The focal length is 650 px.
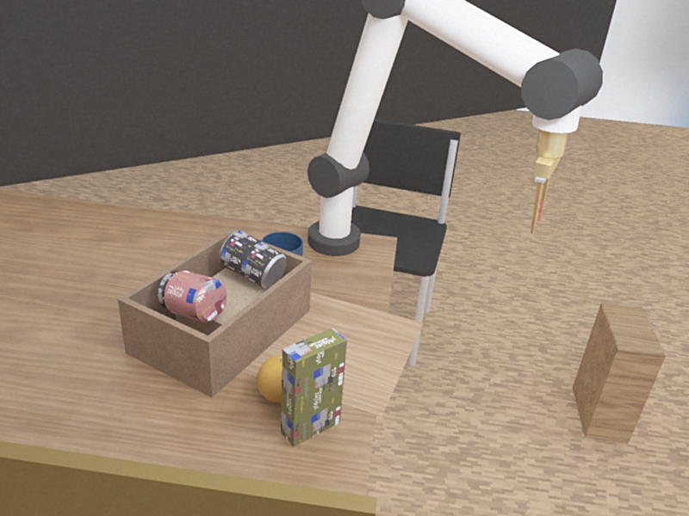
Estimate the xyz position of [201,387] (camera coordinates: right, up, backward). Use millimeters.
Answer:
(-239, -217, -1084)

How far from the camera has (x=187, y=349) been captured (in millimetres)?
1058

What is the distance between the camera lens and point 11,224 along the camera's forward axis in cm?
151.8

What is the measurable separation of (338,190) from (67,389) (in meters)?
0.658

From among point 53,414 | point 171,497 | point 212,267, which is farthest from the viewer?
point 212,267

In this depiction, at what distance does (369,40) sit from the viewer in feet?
3.986

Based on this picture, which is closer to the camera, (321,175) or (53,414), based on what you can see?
(53,414)

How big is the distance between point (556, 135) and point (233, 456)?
2.394 feet

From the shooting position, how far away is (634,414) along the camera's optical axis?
223.8 centimetres

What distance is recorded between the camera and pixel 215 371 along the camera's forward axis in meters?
1.065

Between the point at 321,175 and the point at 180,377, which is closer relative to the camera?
the point at 180,377

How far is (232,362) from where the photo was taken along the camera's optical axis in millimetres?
1105

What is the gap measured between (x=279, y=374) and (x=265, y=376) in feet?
0.077

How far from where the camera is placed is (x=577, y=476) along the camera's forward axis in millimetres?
2179

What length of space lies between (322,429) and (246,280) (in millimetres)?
356

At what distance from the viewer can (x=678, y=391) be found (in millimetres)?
2572

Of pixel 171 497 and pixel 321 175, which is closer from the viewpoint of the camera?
pixel 171 497

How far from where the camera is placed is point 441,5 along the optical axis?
3.620ft

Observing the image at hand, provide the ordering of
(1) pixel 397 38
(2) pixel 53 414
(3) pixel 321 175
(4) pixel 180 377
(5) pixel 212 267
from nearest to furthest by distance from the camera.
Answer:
(2) pixel 53 414, (4) pixel 180 377, (1) pixel 397 38, (5) pixel 212 267, (3) pixel 321 175

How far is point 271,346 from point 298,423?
9.76 inches

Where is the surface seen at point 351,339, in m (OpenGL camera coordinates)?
(0.014, -0.156, -1.238)

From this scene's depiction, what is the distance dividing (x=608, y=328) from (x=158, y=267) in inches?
61.33

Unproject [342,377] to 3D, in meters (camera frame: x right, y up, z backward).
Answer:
(-0.003, -0.186, -1.000)
